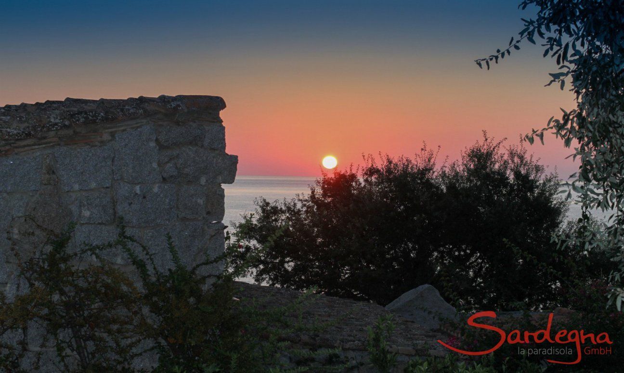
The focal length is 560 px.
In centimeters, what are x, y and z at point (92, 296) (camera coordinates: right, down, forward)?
(-141, 70, 357)

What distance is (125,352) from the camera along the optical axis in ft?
11.3

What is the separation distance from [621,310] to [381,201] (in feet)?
24.5

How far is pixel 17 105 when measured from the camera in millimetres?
4340

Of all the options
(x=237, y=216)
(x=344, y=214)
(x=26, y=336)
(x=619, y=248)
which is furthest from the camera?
(x=237, y=216)

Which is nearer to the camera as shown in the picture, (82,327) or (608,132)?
(82,327)

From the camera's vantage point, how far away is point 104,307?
11.8 feet

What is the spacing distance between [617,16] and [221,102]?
359 centimetres

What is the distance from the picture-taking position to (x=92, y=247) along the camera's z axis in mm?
4016

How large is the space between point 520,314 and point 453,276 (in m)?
2.68

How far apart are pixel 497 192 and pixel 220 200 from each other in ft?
31.2

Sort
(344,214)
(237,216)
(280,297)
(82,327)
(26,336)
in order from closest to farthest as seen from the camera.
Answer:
(82,327) → (26,336) → (280,297) → (344,214) → (237,216)

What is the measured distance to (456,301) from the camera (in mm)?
5527

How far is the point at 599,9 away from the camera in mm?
4988

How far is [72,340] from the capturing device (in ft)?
13.9

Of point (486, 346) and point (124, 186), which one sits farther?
point (486, 346)

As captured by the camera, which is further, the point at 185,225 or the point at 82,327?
the point at 185,225

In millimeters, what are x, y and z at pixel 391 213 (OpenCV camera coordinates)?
(1756, 609, 12383)

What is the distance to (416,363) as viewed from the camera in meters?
2.91

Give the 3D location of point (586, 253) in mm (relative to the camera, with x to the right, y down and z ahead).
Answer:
(6015, 1476, 12227)

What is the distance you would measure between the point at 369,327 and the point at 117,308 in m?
2.27

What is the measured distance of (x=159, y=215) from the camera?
425cm

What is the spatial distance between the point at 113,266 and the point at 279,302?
109 inches
